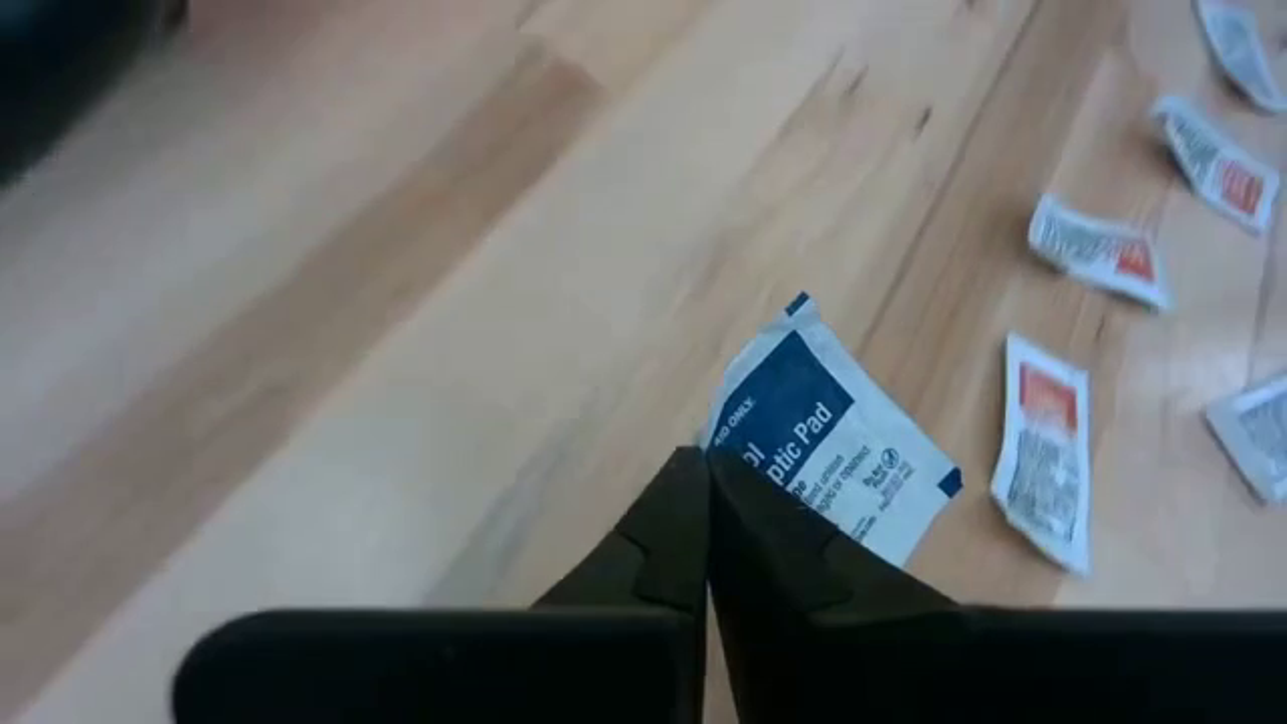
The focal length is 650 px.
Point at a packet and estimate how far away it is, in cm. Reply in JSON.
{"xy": [807, 419], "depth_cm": 11.4}
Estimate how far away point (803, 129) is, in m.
0.207
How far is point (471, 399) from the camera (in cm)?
15.0
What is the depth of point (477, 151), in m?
0.175
